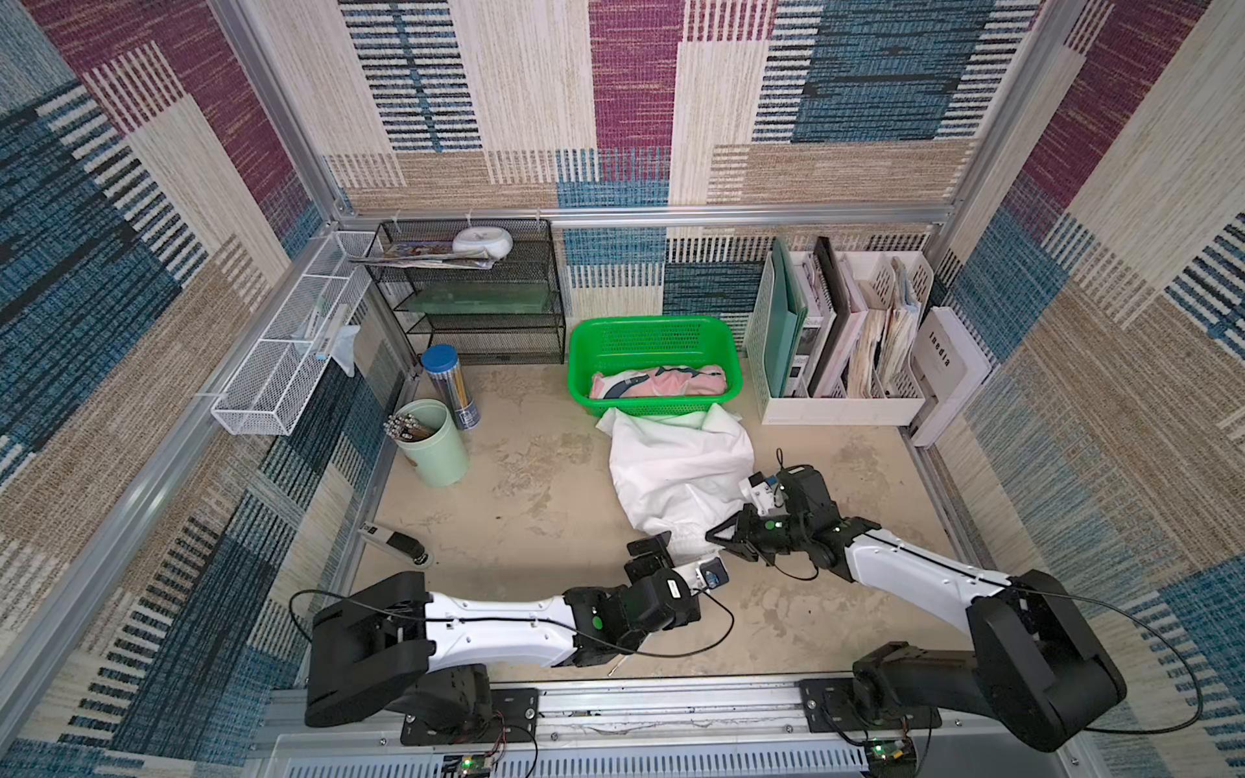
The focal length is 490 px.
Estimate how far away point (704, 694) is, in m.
0.780
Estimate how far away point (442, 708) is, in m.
0.585
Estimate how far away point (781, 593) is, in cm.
86.8
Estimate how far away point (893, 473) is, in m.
1.013
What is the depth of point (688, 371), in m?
1.087
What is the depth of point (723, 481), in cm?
93.3
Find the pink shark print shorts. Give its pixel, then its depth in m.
(669, 380), 1.072 m
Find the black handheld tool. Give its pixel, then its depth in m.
(410, 546), 0.872 m
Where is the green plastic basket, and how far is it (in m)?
(665, 365), 1.098 m
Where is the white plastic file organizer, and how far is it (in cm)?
(863, 362), 101.1 cm
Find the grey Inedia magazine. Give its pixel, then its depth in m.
(951, 363), 0.946 m
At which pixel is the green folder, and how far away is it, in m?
(786, 319), 0.878 m
